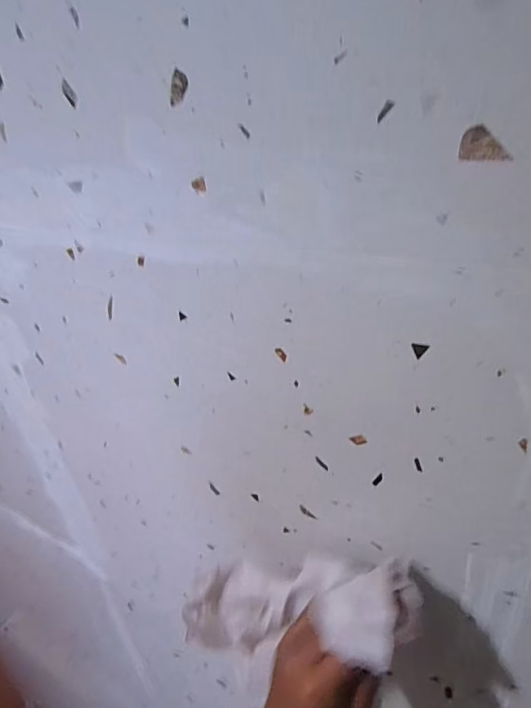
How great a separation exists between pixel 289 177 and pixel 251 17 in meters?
0.080

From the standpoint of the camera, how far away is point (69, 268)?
43.8 cm

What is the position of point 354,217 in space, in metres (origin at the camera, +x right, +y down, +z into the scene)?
(0.050, -0.076, 0.270)

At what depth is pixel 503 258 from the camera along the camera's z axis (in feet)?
0.785

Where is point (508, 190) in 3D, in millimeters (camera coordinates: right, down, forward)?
(114, -76, 225)

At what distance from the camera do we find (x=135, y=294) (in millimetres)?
409

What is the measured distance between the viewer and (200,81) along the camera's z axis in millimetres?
281

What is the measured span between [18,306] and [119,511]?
30.9 cm

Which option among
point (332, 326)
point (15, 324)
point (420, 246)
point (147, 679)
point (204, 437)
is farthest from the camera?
point (147, 679)

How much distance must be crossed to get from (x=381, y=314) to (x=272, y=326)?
8.2 centimetres

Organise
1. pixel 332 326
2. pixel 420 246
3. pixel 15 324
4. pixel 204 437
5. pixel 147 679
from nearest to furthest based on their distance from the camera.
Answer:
pixel 420 246
pixel 332 326
pixel 204 437
pixel 15 324
pixel 147 679

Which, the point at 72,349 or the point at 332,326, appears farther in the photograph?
the point at 72,349

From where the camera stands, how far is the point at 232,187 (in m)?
0.304

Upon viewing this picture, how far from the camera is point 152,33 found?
280 mm

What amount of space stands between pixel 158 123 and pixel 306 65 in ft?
0.365

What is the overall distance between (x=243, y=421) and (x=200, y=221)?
0.173 meters

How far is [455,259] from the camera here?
0.253m

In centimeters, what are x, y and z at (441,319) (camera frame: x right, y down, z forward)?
(10.1, -2.0, 27.5)

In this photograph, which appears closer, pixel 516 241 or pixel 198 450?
pixel 516 241

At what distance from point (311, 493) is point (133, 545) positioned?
390mm

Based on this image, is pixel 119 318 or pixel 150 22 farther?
pixel 119 318

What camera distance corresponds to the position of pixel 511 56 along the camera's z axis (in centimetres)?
20.2

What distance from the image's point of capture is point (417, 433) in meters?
0.324
